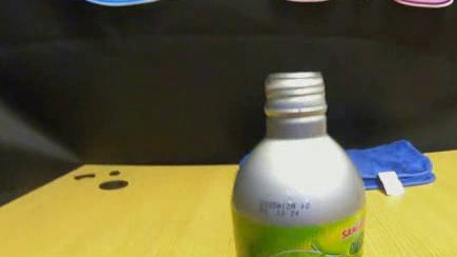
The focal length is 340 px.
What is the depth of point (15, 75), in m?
0.485
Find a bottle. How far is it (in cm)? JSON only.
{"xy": [299, 198], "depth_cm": 13.2}
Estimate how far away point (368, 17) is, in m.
0.530
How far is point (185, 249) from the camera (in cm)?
34.4
